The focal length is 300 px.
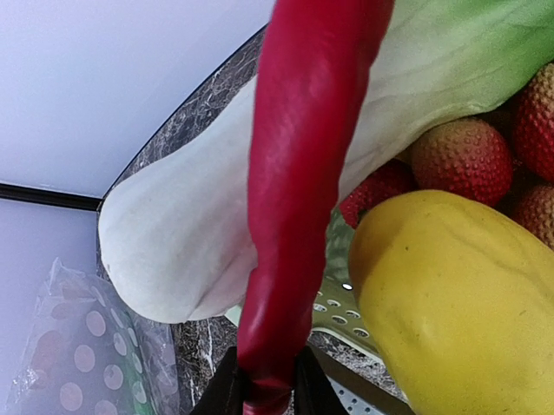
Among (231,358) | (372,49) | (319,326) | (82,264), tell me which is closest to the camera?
(372,49)

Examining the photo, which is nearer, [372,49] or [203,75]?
[372,49]

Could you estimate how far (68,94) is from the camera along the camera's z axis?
0.352 metres

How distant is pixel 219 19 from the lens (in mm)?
305

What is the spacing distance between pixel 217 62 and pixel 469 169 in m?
0.378

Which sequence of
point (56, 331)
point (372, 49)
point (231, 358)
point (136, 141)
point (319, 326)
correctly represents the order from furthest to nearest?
point (136, 141) > point (56, 331) > point (319, 326) > point (231, 358) > point (372, 49)

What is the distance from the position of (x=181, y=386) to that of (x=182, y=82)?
16.51 inches

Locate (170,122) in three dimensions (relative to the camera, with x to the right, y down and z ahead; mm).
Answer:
(-158, -127, 413)

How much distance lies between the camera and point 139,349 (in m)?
0.307

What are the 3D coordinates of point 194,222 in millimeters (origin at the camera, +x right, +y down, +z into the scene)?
(-20, 4, 70)

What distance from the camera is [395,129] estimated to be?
72 mm

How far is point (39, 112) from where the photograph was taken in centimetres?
36.4

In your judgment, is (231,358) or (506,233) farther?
(231,358)

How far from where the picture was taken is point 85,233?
67.8 cm

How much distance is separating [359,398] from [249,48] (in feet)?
1.100

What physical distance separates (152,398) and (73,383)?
10.8 centimetres

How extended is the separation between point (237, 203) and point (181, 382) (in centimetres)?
34.9

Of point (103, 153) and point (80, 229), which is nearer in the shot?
point (103, 153)

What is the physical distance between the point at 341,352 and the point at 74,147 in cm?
56.8

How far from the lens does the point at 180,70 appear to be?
0.374 m

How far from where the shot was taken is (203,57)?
35.9 centimetres

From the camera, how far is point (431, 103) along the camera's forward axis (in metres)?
0.068

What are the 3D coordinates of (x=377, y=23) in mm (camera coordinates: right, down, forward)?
(18, -32, 44)
